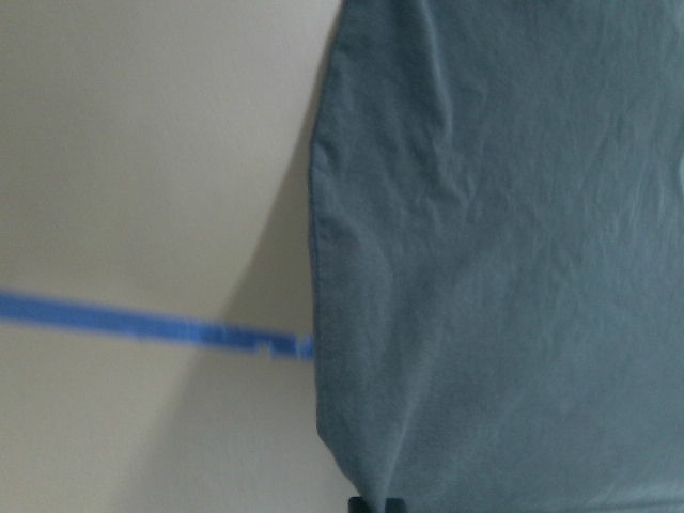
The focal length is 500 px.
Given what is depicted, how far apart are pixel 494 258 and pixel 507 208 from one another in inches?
1.10

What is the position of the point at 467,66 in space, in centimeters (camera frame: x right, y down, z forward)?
(6.0, -9.3, 24.0)

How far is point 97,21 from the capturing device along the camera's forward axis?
0.166 meters

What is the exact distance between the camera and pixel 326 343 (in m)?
0.196

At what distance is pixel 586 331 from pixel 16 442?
29.3 cm

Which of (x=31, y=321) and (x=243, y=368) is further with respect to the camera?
(x=243, y=368)

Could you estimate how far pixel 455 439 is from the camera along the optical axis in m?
0.249

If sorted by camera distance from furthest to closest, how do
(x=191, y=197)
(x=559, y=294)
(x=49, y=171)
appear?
1. (x=559, y=294)
2. (x=191, y=197)
3. (x=49, y=171)

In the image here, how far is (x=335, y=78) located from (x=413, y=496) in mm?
191

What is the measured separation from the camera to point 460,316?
0.825 ft

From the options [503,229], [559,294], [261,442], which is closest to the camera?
[261,442]

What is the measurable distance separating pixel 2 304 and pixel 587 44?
0.307 m

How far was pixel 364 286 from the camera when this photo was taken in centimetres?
21.6

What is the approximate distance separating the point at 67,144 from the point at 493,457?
0.248 m

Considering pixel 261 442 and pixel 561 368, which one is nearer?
pixel 261 442

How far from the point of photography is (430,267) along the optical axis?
24.2cm

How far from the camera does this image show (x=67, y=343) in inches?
6.87

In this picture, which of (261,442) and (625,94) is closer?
(261,442)

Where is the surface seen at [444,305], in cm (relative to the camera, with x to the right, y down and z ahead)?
(5.0, 2.3, 24.5)

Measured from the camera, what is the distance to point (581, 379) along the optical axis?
301mm

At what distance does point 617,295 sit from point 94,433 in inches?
11.85

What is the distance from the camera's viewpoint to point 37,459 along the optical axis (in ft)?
0.572

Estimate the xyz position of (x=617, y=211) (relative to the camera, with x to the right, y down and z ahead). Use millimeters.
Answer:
(172, -30, 311)
